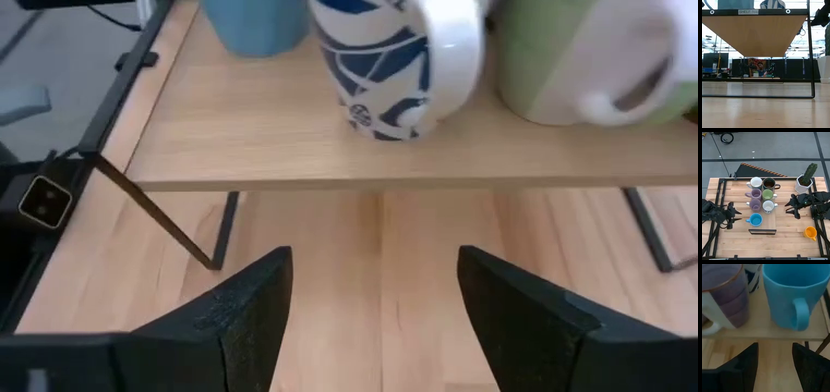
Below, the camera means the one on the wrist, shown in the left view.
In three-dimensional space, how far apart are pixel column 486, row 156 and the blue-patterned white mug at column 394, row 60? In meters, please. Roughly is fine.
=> 0.09
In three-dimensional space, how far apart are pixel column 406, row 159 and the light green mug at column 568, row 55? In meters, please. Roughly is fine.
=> 0.09
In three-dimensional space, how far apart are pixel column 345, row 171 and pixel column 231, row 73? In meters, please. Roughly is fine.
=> 0.12
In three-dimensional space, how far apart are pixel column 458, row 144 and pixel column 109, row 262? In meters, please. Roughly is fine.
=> 0.34
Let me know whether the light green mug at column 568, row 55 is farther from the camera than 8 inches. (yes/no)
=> no
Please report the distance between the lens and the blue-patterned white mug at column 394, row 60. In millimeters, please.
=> 149
